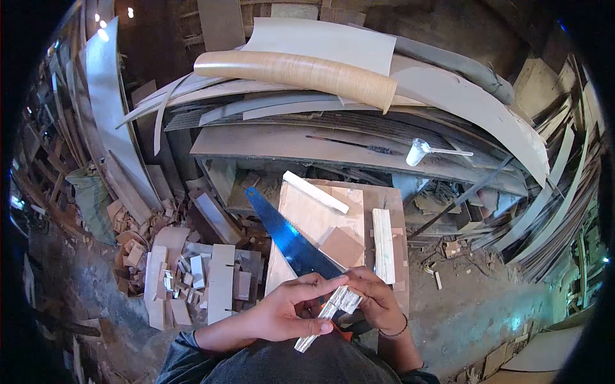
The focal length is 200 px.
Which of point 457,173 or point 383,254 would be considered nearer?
point 383,254

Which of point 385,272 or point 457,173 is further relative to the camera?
point 457,173

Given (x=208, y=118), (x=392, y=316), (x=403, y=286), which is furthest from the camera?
(x=208, y=118)

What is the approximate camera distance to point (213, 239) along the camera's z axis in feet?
4.394

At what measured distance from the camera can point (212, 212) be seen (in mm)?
1356

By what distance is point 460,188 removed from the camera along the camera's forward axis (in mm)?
1087

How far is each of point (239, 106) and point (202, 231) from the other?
1.156 metres

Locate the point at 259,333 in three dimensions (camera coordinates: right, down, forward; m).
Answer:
(-0.070, 0.179, 0.210)

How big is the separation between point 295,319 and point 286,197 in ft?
1.300

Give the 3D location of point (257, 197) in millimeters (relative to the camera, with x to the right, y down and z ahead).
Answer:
(-162, -1, 562)

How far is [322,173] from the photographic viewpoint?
3.372 ft

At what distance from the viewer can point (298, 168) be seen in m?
1.037

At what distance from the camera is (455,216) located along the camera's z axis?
1.033 m

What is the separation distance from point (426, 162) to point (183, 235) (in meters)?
1.263

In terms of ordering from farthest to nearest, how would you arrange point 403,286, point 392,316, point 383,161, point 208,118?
point 383,161, point 208,118, point 403,286, point 392,316

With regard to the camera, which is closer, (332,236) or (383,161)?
(332,236)

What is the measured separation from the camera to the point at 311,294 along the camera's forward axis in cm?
22.2

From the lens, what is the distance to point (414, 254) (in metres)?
1.473

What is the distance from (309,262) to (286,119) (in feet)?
1.596

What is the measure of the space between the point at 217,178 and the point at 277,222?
1.719 ft

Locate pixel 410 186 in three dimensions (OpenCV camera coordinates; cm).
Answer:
(48.1, -5.8, 88.1)

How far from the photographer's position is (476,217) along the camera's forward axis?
3.203ft

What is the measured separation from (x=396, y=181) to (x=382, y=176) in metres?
0.124
